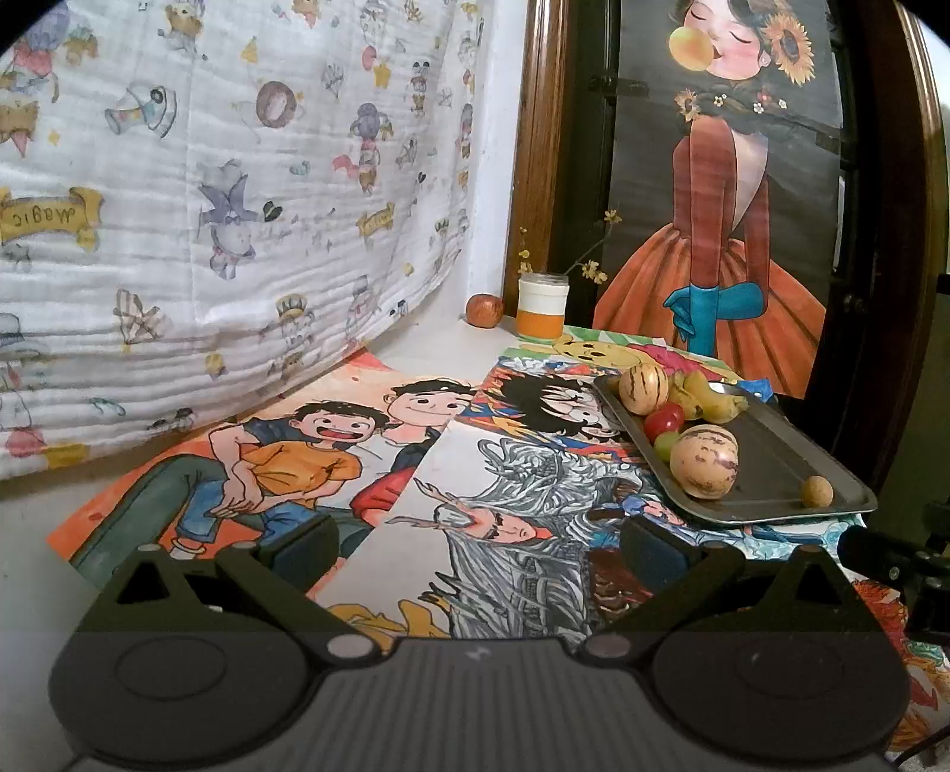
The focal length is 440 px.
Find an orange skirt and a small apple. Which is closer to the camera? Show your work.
Orange skirt: at (773, 347), depth ~ 88.0 cm
Small apple: at (483, 309), depth ~ 73.0 cm
Depths: 73.0 < 88.0
Answer: small apple
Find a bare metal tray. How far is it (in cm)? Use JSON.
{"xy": [776, 456], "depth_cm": 33.8}
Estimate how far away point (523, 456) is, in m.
0.305
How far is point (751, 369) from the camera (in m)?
0.913
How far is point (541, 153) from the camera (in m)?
0.687
